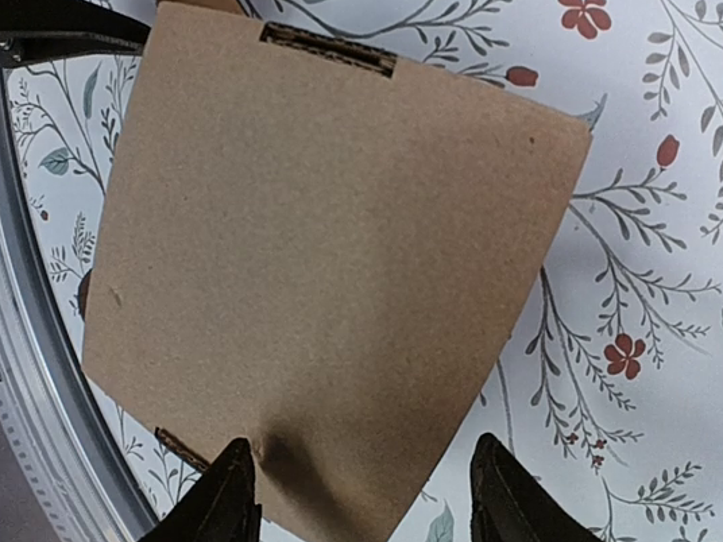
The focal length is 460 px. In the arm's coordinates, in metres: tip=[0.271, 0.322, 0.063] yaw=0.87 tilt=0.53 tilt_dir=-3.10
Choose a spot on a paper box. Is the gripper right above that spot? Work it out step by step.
Paper box: pixel (332, 217)
Spot straight below the gripper: (362, 459)
Error right in the picture ≈ -0.003 m
Error up in the picture ≈ 0.054 m
Picture right, in the arm's axes = (cos(yaw), sin(yaw)) = (cos(0.87), sin(0.87)) = (0.645, 0.764)
Picture up, in the arm's axes = (-sin(yaw), cos(yaw)) = (-0.764, 0.645)
Move = error right × picture right + error up × picture up = -0.003 × (0.645, 0.764) + 0.054 × (-0.764, 0.645) = (-0.043, 0.033) m
Goal = tip + move = (0.271, 0.322) + (-0.043, 0.033) = (0.228, 0.355) m
Distance to move = √((-0.043)² + 0.033²) = 0.054 m
Lined up (within 0.02 m)? 0.054 ≥ 0.02, so no
